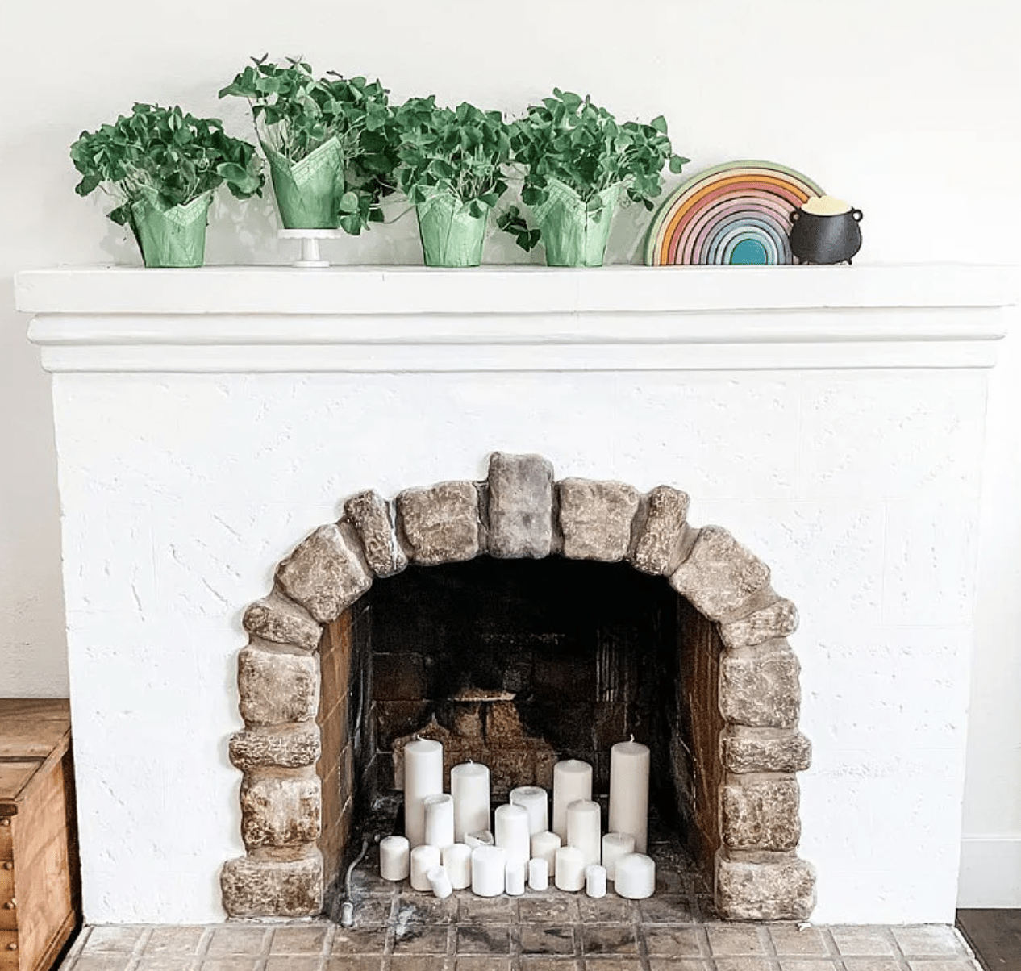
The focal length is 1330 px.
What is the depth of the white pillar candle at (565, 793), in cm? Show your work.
Endpoints: (565, 759), (564, 842)
Actual size ~ 17.4 cm
Size in pixels = sqrt((565 - 564)**2 + (842 - 759)**2) = 83 px
Depth = focal length * actual size / size in pixels = 1330 * 17.4 / 83 = 278.8 cm
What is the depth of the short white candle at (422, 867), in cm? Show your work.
Endpoints: (424, 844), (424, 892)
Actual size ~ 9.5 cm
Size in pixels = 892 - 844 = 48 px
Depth = focal length * actual size / size in pixels = 1330 * 9.5 / 48 = 263.2 cm
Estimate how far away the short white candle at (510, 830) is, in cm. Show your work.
Endpoints: (510, 803), (510, 861)
Actual size ~ 11.6 cm
Size in pixels = 861 - 803 = 58 px
Depth = focal length * actual size / size in pixels = 1330 * 11.6 / 58 = 266.0 cm
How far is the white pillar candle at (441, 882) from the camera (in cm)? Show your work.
Endpoints: (434, 866), (446, 898)
Actual size ~ 6.8 cm
Size in pixels = sqrt((446 - 434)**2 + (898 - 866)**2) = 34 px
Depth = focal length * actual size / size in pixels = 1330 * 6.8 / 34 = 266.0 cm
